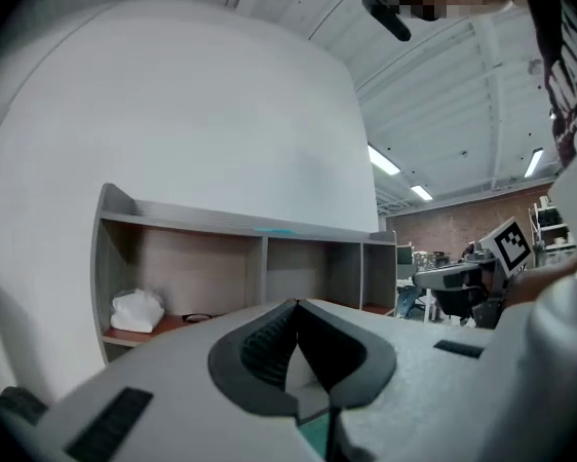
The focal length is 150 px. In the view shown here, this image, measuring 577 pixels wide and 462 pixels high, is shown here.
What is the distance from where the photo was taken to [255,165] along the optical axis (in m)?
0.433

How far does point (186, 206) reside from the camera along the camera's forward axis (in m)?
0.335

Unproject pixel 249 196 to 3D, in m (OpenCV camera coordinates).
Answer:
(-0.107, -0.096, 0.418)

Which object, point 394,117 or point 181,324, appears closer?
point 181,324

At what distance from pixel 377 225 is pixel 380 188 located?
11.216 ft

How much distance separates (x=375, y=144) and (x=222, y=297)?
8.973ft

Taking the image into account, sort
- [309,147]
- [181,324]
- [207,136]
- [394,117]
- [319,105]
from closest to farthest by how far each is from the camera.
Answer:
[181,324] → [207,136] → [309,147] → [319,105] → [394,117]

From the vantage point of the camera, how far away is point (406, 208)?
14.624ft

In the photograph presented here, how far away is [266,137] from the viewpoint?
45.9 centimetres

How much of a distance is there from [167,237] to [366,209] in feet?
2.497

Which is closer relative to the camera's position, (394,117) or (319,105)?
(319,105)

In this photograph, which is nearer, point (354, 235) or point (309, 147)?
point (309, 147)

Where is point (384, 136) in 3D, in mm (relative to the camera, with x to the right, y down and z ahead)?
(1398, -1387, 1812)

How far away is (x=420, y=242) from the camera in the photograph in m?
4.023

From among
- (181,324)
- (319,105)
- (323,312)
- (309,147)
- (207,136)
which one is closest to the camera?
(323,312)

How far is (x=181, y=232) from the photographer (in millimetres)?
302

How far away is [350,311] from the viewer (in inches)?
3.37

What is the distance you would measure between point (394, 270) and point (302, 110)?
777 mm

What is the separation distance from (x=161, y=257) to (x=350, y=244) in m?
0.524

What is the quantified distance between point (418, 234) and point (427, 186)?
170.7 cm

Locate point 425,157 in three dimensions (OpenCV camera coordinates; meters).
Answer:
(2.501, -1.332, 2.081)

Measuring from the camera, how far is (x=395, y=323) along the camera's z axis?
6.3cm

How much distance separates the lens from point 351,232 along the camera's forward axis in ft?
1.994
